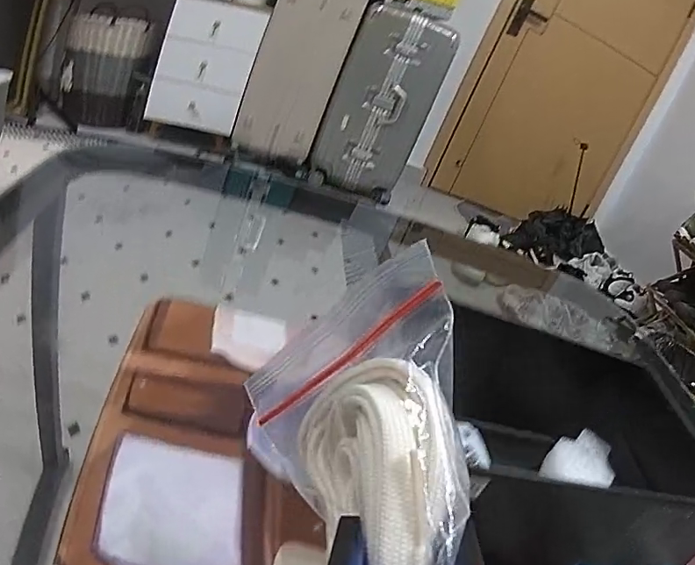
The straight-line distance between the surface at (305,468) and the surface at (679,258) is 2.16 m.
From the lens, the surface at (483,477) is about 0.16 m away.
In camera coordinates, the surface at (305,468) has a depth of 0.13 m.
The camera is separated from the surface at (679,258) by 1.84 m.
